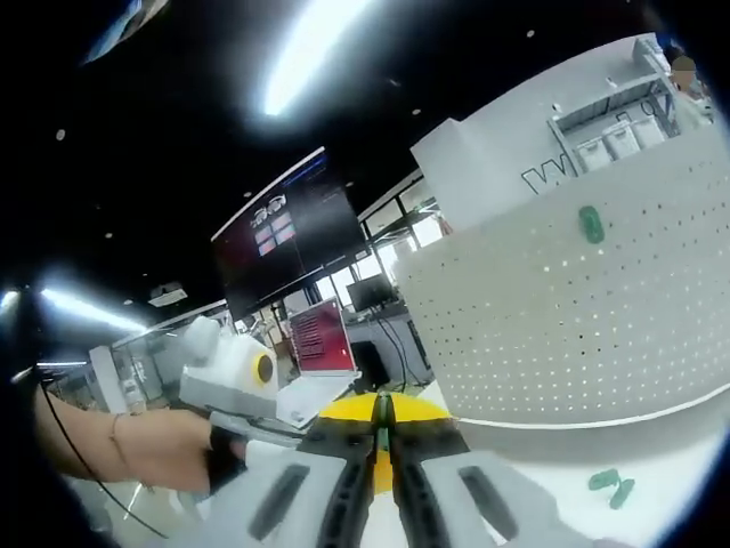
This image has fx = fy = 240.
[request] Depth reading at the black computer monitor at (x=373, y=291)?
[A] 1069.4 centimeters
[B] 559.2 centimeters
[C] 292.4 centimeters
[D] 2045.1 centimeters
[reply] [C] 292.4 centimeters
